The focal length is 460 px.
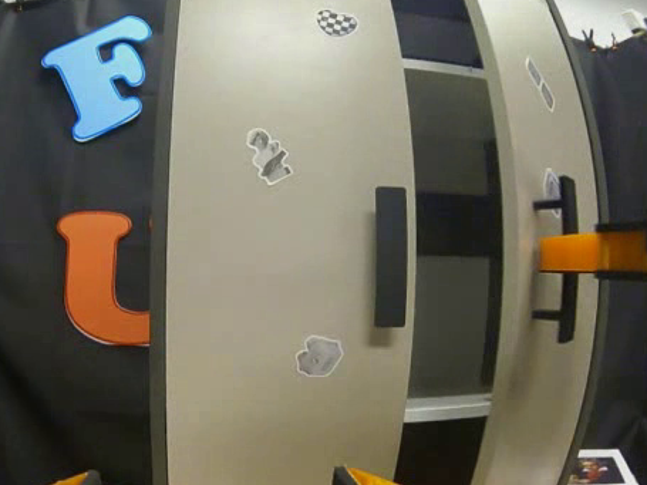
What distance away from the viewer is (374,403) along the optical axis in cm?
43.6

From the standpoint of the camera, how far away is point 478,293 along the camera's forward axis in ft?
2.405

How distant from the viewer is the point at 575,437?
0.452 meters

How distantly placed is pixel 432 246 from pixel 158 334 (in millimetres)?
472

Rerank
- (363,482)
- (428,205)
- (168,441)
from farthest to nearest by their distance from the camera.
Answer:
1. (428,205)
2. (168,441)
3. (363,482)

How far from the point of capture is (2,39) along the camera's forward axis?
76.5cm

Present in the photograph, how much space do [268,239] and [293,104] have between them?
0.158 m

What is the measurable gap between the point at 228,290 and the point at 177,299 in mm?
50

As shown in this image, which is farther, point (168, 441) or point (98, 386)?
point (98, 386)

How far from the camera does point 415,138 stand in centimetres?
72.8

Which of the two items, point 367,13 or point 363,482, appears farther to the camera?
point 367,13

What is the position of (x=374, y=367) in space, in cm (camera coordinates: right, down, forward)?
(5.5, 14.0, 43.8)

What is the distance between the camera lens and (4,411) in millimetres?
709

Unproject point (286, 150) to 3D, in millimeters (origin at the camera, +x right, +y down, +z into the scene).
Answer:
(-33, -103, 435)

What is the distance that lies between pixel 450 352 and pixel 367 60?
1.707 feet

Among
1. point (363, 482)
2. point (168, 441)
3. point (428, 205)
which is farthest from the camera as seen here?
point (428, 205)

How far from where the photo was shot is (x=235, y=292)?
41.6 centimetres

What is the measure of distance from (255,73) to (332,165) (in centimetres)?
13.5

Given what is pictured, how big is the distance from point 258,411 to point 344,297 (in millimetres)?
153

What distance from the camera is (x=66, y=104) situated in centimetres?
80.3

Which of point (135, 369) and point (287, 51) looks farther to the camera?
point (135, 369)

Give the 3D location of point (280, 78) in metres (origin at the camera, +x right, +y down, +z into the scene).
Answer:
(-0.037, -0.191, 0.440)

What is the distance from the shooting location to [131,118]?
83.1cm
